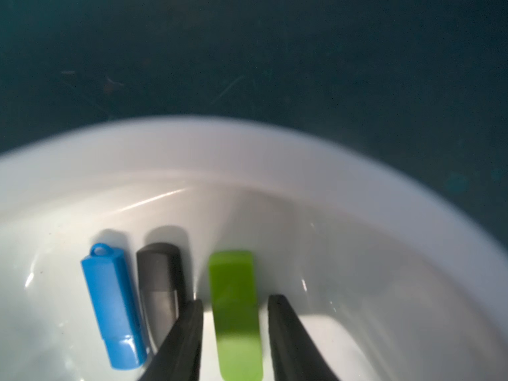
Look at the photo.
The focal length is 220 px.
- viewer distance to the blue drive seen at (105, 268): 0.088 m.
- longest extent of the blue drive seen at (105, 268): 0.052 m.
